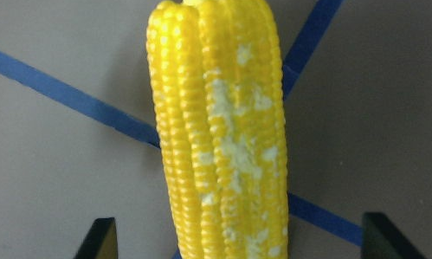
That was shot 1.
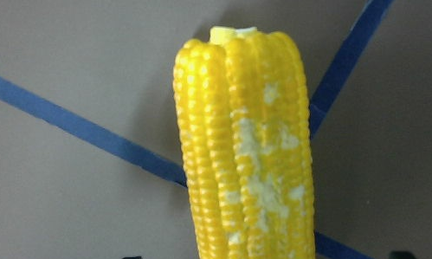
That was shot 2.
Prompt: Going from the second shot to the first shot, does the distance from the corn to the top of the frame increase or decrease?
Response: Decrease

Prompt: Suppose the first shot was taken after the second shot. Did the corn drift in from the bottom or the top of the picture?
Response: The bottom

